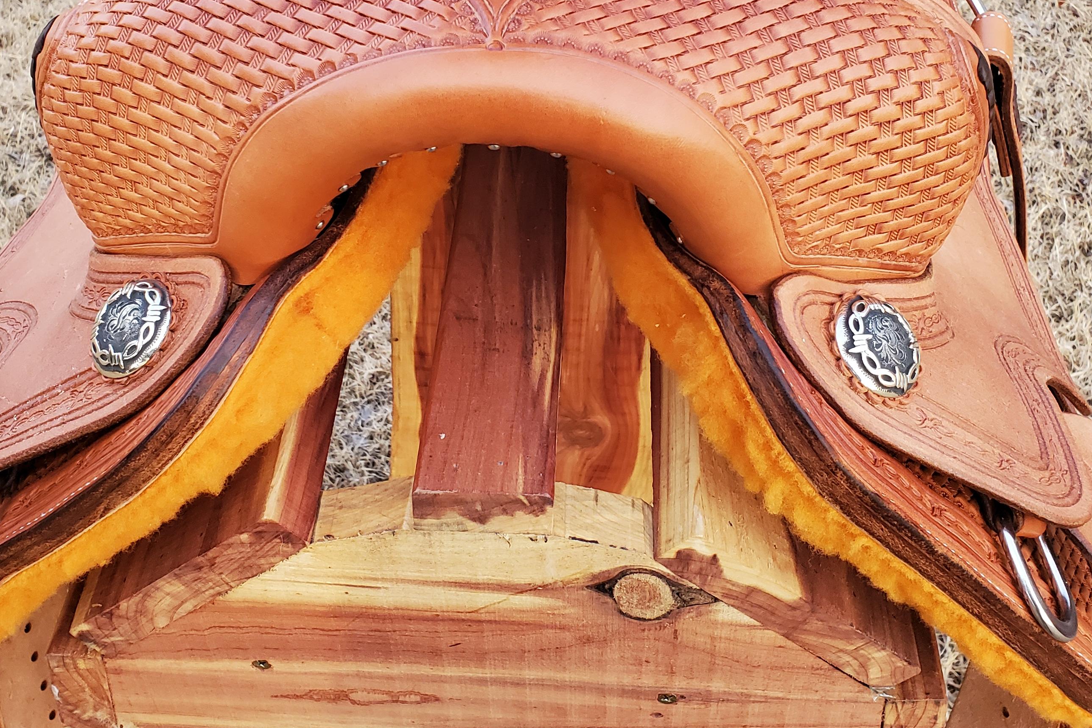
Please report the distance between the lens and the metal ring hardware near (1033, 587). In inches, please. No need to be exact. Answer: ~24 in.
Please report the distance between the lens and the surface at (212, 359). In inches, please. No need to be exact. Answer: ~24 in.
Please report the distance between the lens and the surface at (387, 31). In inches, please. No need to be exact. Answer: ~24 in.
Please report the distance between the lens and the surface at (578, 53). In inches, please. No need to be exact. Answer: ~23 in.
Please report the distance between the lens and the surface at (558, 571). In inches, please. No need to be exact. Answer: ~26 in.
